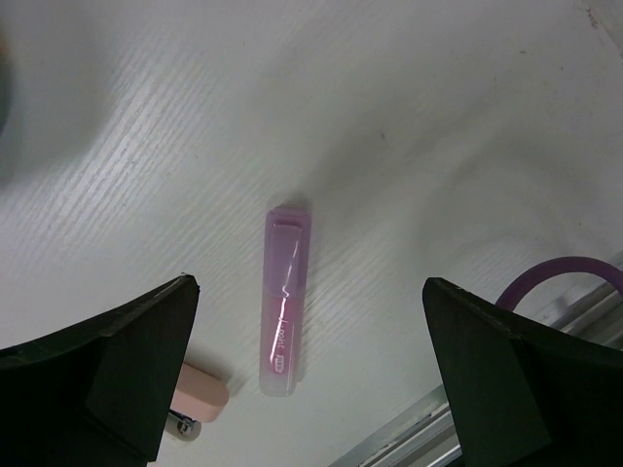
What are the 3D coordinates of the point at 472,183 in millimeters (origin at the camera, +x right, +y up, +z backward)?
(84, 25, -196)

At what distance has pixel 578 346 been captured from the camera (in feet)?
0.256

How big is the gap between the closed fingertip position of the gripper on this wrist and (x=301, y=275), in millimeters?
57

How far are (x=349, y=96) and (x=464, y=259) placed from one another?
108 mm

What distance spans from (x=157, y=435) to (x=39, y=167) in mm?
155

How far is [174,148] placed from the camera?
0.625 feet

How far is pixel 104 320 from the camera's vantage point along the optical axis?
0.098 meters

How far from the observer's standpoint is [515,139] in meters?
0.188

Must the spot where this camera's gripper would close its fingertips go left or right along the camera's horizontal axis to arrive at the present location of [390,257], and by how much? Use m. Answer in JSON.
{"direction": "right", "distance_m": 0.045}

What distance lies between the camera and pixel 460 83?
7.04 inches

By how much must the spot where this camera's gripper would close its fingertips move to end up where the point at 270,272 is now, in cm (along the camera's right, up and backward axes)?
(-2.0, -0.1, -5.6)

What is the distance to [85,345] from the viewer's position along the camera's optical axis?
8.0cm

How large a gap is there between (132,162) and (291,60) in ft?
0.308

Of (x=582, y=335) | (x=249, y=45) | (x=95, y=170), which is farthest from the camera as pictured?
(x=582, y=335)

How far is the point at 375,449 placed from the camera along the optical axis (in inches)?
10.44

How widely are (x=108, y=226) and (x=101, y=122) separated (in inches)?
2.15

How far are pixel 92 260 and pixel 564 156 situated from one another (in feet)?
0.840

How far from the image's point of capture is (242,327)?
0.749 ft

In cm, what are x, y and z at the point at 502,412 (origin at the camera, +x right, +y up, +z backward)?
(4.5, -4.2, -8.8)

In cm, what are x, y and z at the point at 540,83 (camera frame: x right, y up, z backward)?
(10.9, 7.0, -17.8)

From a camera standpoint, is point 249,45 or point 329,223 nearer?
point 249,45

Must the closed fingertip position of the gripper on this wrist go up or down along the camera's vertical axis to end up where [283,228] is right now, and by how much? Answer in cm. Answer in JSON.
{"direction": "up", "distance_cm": 2.3}

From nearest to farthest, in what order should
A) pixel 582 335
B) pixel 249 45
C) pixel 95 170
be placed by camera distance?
pixel 249 45 < pixel 95 170 < pixel 582 335

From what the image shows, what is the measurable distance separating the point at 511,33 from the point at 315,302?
0.540 feet

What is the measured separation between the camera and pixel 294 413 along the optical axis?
0.253m

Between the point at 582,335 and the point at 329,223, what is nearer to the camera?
the point at 329,223

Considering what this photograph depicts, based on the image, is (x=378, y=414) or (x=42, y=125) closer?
(x=42, y=125)
